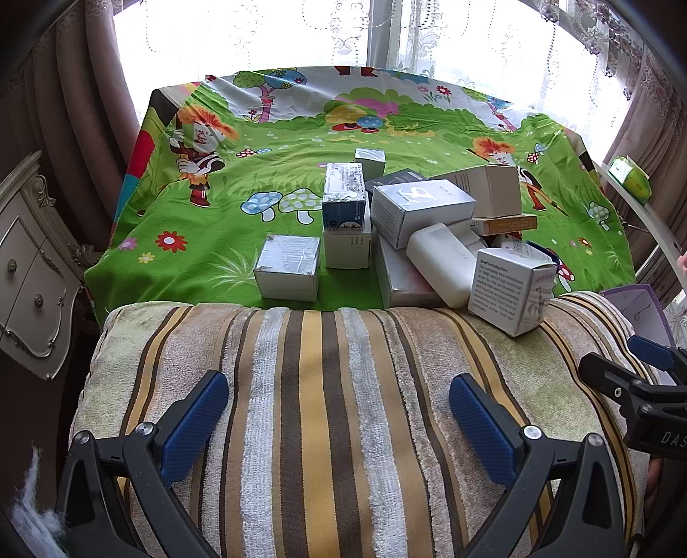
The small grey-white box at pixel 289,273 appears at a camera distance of 7.3 inches.
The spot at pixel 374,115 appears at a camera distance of 18.8 inches.
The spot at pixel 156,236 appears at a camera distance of 8.7 inches.
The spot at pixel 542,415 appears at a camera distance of 3.3 inches.
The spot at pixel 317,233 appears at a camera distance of 10.4 inches.
